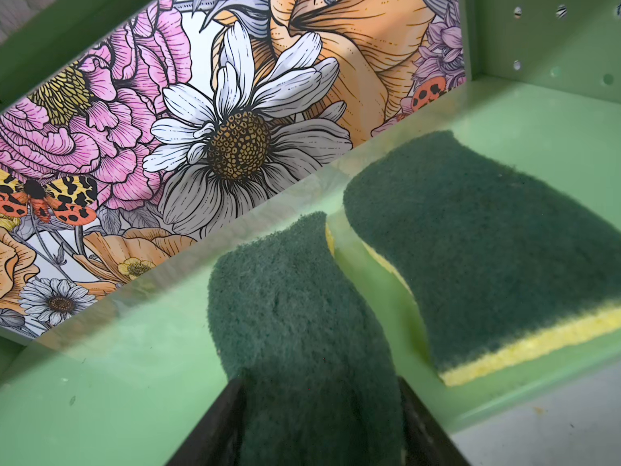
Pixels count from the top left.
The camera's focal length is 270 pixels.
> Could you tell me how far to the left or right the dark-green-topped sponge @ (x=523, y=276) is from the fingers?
65 millimetres to the right.
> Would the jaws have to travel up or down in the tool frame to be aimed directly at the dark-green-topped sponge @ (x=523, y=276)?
Up.
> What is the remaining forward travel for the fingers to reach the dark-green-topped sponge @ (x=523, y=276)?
7 millimetres.
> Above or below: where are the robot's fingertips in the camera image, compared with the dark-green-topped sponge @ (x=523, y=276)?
Below.
